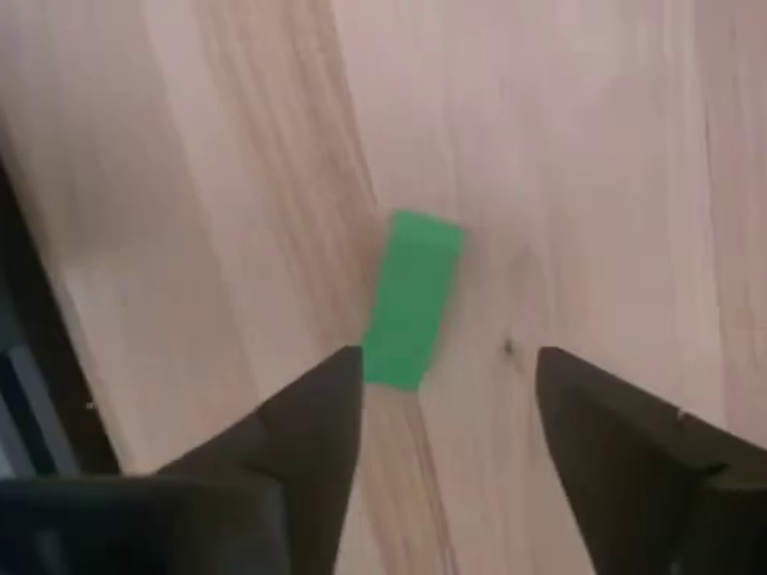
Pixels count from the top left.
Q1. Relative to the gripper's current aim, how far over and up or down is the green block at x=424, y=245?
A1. Left: 7mm, up: 16mm.

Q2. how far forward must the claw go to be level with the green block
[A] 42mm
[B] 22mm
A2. A

